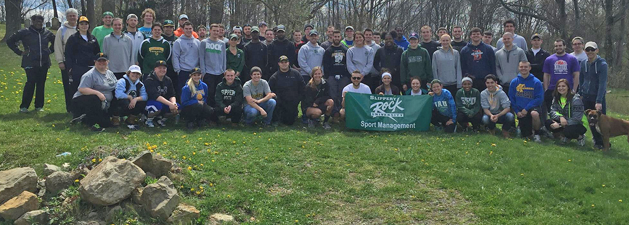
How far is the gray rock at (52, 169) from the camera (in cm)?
618.0
